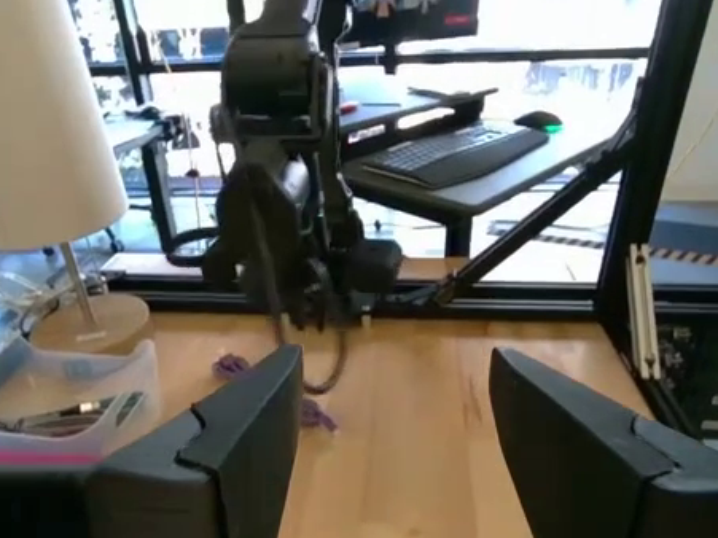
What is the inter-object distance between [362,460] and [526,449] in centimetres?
41.6

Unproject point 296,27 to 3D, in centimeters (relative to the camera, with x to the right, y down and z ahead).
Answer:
(-4.7, -18.1, 38.8)

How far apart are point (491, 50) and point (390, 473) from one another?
3216 millimetres

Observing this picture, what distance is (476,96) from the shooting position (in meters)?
1.296

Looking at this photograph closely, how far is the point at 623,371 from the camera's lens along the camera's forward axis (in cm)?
58.1

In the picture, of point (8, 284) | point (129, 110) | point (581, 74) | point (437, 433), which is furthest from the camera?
point (581, 74)

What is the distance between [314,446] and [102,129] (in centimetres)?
39.0

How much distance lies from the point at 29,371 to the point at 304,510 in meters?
0.376

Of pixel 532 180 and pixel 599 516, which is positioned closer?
pixel 599 516

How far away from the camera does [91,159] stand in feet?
1.681

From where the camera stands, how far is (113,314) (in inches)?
25.35

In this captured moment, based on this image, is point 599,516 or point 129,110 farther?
point 129,110

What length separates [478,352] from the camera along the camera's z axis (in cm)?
61.4

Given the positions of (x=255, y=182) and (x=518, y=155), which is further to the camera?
(x=518, y=155)

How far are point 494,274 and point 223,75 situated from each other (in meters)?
0.495

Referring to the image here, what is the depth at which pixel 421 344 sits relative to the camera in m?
0.632

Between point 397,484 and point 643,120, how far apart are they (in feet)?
1.457

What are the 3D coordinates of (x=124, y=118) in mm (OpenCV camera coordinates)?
(-948, -609, 2063)

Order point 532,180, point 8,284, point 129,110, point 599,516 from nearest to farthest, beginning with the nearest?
point 599,516, point 8,284, point 532,180, point 129,110

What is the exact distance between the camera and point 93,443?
0.410 meters

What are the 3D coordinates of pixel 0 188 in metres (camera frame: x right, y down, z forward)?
(-0.337, -0.076, 0.473)

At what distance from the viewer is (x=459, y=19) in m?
1.297

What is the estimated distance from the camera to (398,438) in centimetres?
49.9
